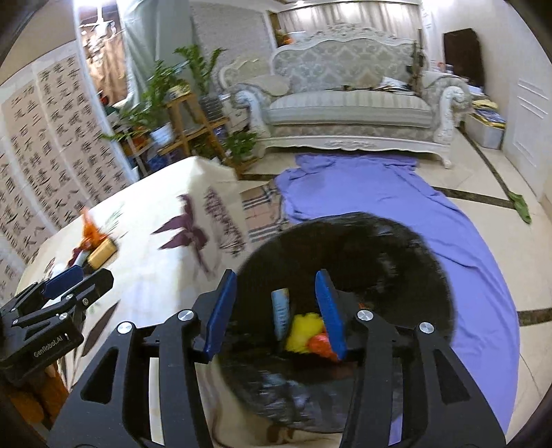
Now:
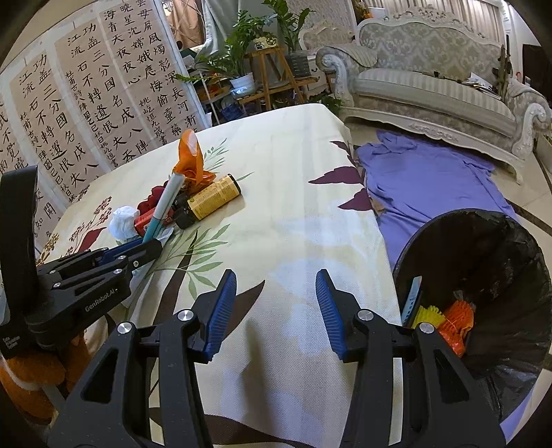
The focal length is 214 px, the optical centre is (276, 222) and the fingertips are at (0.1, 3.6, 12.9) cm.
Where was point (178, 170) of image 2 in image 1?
[85, 235]
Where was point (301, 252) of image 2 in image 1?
[134, 280]
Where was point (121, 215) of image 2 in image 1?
[56, 270]
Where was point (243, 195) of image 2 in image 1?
[119, 249]
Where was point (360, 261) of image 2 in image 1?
[160, 282]
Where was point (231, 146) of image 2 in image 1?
[124, 210]
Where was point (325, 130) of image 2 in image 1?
[179, 186]
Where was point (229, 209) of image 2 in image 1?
[111, 259]
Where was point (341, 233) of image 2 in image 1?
[155, 265]
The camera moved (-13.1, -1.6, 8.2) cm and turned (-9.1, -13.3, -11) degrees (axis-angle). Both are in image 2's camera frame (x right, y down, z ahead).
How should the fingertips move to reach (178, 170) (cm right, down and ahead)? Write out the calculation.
In image 1: (85, 235)
Lens distortion: too large to triangulate
Depth ≈ 20.5 cm
Right of the camera ≈ -10.4 cm
Down from the camera ≈ -5.6 cm
Offset = (right, down, depth) − fingertips = (-10.4, -5.6, 20.5) − (0.1, 3.6, 12.9) = (-10.5, -9.2, 7.6) cm
Between the fingers? no
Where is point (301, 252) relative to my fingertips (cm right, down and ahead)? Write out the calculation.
In image 1: (134, 280)
Lens distortion: too large to triangulate
Depth ≈ 14.8 cm
Right of the camera = (x − centre x) × depth / focal length = (301 − 276) × 14.8 / 214 = 1.7 cm
Down from the camera = (y − centre y) × depth / focal length = (252 − 222) × 14.8 / 214 = 2.1 cm
Offset = (right, down, depth) − fingertips = (1.7, 2.1, 14.8) − (0.1, 3.6, 12.9) = (1.6, -1.5, 1.9) cm
Between the fingers? no
